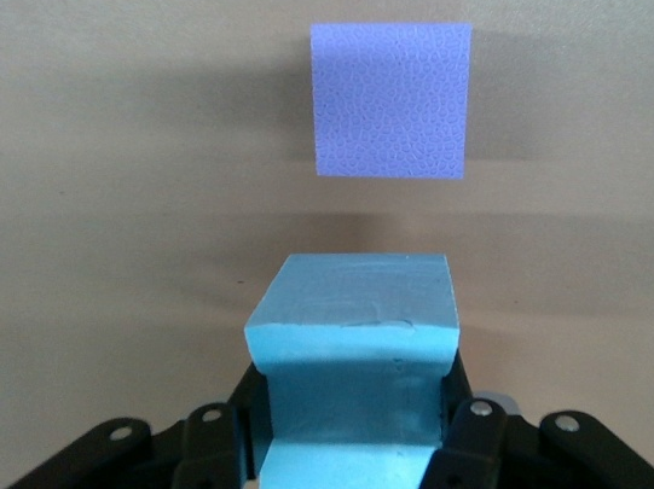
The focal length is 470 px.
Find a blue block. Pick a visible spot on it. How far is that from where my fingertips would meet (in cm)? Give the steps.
Where the fingertips would meet: pixel (359, 371), depth: about 16.4 cm
Blue block: pixel (353, 335), depth: about 13.1 cm
Ahead = object depth - fingertip depth = 13.1 - 16.4 = -3.3 cm
Right of the fingertips: about 0.1 cm
Down from the fingertips: about -2.2 cm
Total distance = sqrt(ahead^2 + right^2 + down^2) = sqrt((-3.3)^2 + 0.1^2 + (-2.2)^2) = 4.0 cm
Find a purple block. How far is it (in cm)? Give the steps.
Position in the image: (391, 81)
Edge pixels: (391, 23), (391, 176)
Size in the image = 176 - 23 = 153 px
Real size: about 6.0 cm
Depth = focal length * real size / size in the image = 470 * 6.0 / 153 = 18.4 cm
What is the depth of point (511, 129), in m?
0.243
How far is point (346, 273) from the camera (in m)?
0.163
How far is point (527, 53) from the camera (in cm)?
23.0
